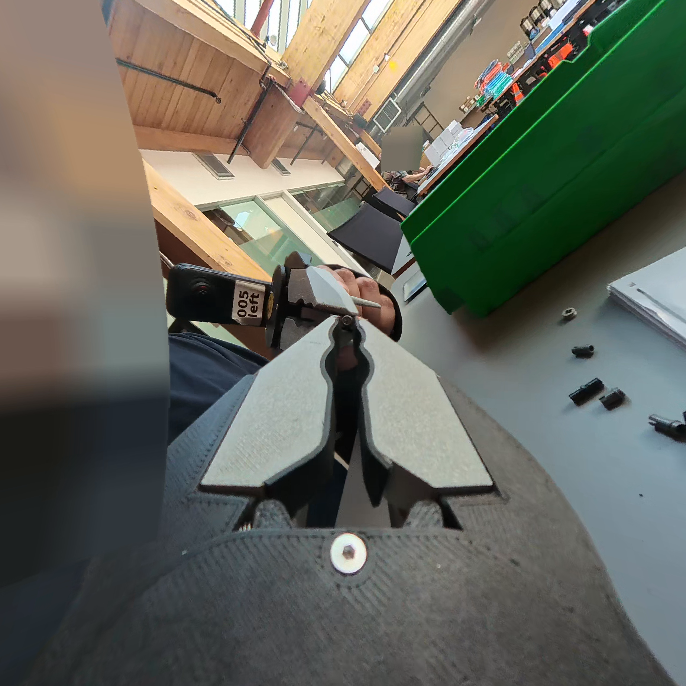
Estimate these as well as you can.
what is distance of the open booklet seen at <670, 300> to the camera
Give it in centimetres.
14.6 centimetres
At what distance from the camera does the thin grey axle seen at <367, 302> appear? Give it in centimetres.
20.2 centimetres
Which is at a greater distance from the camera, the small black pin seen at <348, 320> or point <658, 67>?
point <658, 67>
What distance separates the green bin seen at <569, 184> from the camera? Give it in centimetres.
22.4 centimetres
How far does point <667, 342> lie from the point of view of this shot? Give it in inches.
5.6 inches
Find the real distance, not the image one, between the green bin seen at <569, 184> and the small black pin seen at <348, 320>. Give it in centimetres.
21.9 centimetres
